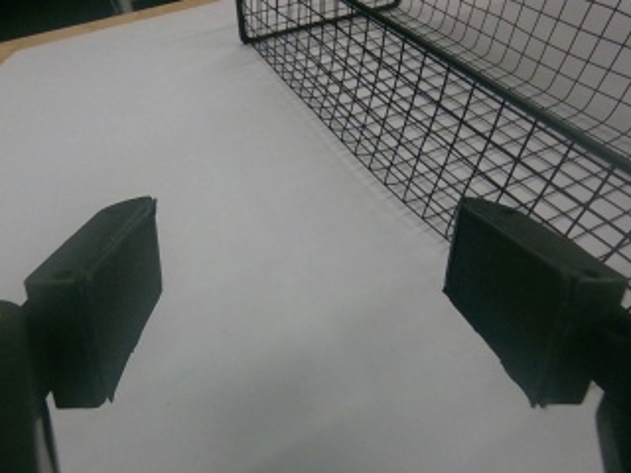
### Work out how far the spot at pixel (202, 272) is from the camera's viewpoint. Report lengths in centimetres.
Maybe 18.7 centimetres.

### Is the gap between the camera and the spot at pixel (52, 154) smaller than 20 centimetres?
no

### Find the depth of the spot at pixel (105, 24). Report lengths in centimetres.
36.8 centimetres.

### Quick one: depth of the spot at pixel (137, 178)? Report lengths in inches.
It's roughly 9.0 inches from the lens.

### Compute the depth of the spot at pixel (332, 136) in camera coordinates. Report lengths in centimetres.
About 25.9 centimetres from the camera.

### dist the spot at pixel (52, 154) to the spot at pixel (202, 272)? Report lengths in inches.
About 5.3 inches apart.

